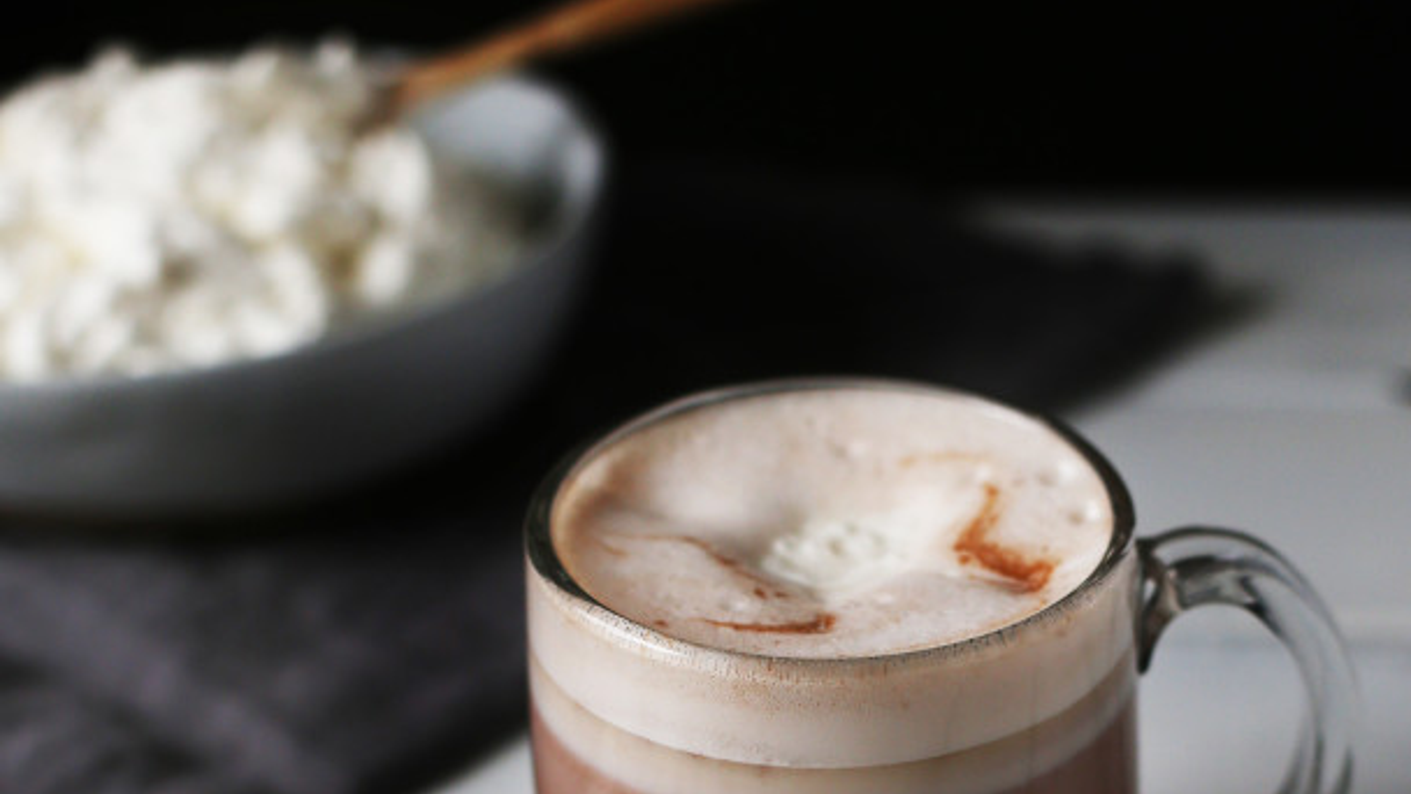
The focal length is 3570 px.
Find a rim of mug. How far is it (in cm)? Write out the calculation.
Pixel: (808, 658)
Endpoints: (523, 535), (1131, 525)
Size in the image = √((1131 − 523)² + (535 − 525)²) = 608 px
Actual size ≈ 8.1 cm
Depth = focal length × actual size / size in the image = 3570 × 8.1 / 608 = 47.6 cm
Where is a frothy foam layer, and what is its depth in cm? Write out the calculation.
Pixel: (862, 665)
Endpoints: (527, 616), (1131, 593)
Size in the image = √((1131 − 527)² + (616 − 593)²) = 604 px
Actual size ≈ 7.9 cm
Depth = focal length × actual size / size in the image = 3570 × 7.9 / 604 = 46.7 cm
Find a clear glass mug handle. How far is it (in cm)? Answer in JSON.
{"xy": [1307, 767], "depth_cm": 51.1}
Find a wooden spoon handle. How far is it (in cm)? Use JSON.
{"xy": [625, 3], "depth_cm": 70.0}
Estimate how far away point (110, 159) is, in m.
0.67
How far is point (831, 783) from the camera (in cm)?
45.8
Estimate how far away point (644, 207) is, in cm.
82.1
